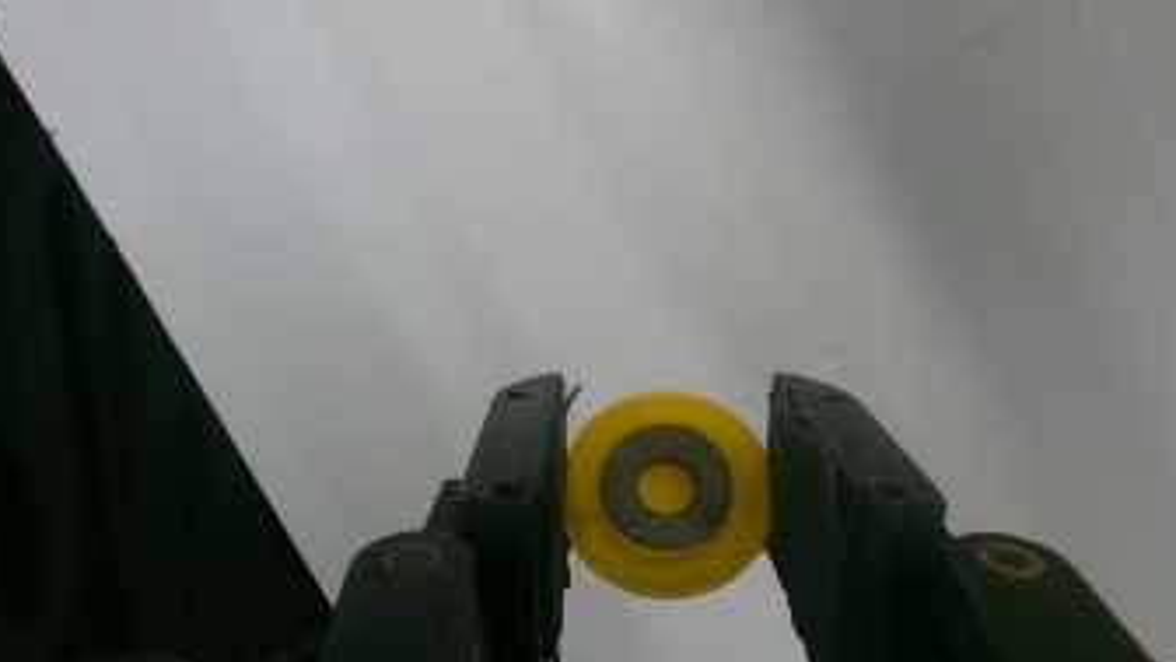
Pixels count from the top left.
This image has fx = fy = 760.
> How much jaw opening does the small round yellow wheel require? A rough figure will do.
0.02 m.
> Please tell me the depth of the small round yellow wheel as seen from the camera. A rough figure will do.
0.09 m.
